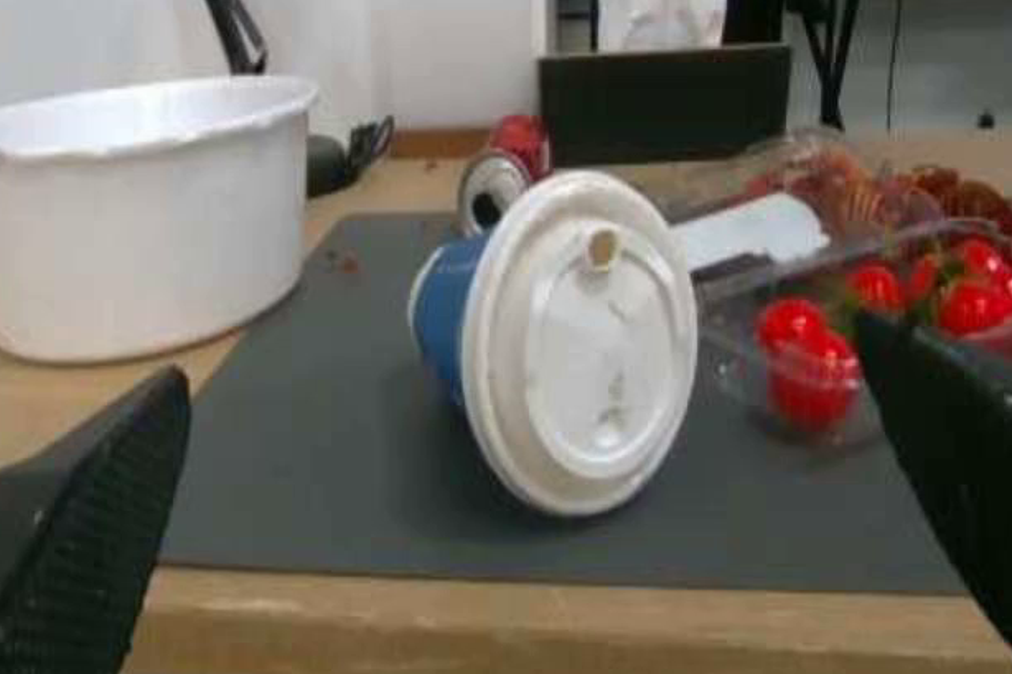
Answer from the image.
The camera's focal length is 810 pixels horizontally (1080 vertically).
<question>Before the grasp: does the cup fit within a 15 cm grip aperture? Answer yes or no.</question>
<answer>yes</answer>
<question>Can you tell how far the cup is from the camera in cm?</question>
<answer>It's roughly 26.0 cm from the lens.</answer>
